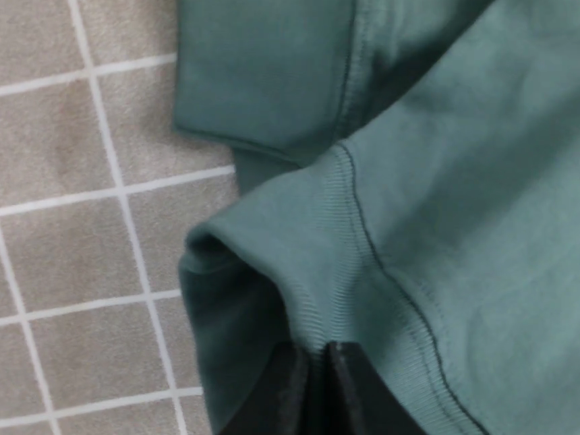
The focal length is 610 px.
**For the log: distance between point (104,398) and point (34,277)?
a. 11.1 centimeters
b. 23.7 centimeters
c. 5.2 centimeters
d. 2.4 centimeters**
c. 5.2 centimeters

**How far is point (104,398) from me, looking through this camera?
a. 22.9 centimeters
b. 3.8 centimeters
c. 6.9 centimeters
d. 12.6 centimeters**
a. 22.9 centimeters

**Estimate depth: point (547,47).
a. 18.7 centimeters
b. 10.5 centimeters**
a. 18.7 centimeters

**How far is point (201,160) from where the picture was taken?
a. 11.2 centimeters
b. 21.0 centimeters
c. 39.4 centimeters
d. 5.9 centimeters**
b. 21.0 centimeters

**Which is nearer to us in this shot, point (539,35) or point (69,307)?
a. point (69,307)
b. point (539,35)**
b. point (539,35)

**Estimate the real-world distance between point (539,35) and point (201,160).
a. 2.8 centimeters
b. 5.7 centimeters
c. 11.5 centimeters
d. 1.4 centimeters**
c. 11.5 centimeters

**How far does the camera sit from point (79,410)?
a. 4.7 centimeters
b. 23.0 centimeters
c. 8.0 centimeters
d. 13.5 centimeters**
b. 23.0 centimeters

